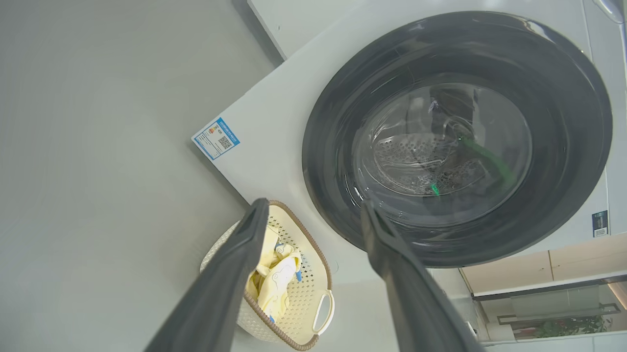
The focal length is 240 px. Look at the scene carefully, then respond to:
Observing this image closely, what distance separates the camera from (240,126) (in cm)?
50.1

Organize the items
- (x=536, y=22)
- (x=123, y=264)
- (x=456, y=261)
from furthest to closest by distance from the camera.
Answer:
(x=456, y=261)
(x=123, y=264)
(x=536, y=22)

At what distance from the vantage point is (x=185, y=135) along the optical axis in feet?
1.922

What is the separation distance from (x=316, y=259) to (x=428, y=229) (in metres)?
0.279

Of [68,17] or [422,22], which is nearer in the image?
[422,22]

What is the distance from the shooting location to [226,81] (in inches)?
31.31

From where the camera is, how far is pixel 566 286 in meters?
3.514

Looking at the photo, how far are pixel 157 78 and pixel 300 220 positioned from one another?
1.638 feet

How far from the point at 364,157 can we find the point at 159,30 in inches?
25.79

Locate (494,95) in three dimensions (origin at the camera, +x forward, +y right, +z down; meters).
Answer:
(0.365, 0.282, -0.117)

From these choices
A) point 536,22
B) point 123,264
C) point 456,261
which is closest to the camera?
point 536,22

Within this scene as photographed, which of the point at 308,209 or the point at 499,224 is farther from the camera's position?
the point at 308,209

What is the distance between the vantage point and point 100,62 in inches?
18.99

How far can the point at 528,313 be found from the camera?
3.998 metres

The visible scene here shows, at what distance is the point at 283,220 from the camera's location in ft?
1.909

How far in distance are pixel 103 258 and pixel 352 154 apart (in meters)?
0.461

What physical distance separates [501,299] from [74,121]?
5598 millimetres

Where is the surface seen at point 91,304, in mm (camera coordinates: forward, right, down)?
(341, -327, 198)

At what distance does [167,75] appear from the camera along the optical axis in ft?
2.001

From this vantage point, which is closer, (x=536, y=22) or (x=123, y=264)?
(x=536, y=22)

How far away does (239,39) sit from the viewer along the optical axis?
3.162 feet

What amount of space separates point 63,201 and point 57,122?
0.462 feet

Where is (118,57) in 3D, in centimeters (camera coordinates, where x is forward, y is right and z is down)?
(51.9, -43.3, -25.4)
